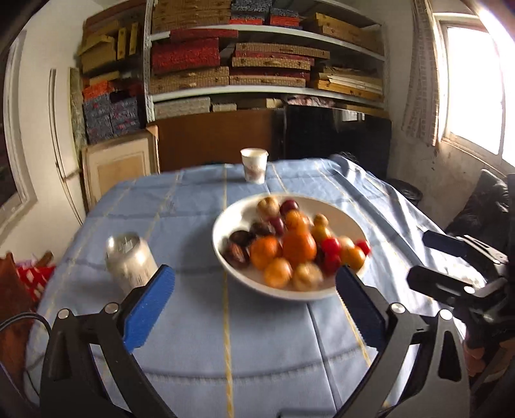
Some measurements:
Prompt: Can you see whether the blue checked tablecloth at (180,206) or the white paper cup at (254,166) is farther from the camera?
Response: white paper cup

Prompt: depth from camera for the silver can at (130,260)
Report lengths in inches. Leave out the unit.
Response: 7.5

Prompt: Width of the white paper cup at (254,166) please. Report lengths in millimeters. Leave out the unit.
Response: 63

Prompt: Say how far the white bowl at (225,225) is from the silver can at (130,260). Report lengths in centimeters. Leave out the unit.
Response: 17.7

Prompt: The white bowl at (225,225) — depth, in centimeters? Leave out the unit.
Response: 33.8

